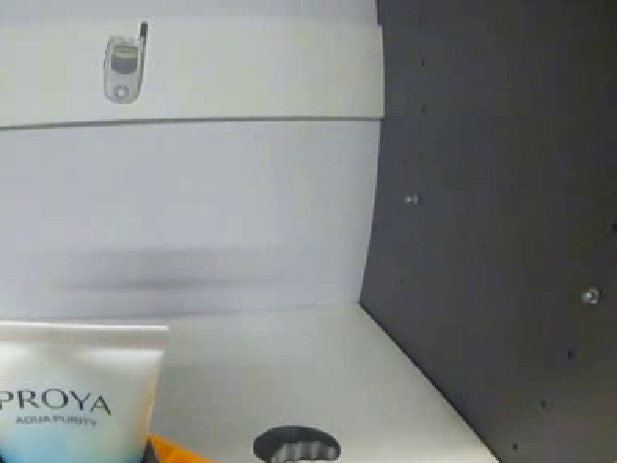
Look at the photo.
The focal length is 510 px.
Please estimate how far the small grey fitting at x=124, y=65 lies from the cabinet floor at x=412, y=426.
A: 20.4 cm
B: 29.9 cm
B
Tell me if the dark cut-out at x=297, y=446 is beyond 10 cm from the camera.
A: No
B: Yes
B
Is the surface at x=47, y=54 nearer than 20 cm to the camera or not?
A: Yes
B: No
B
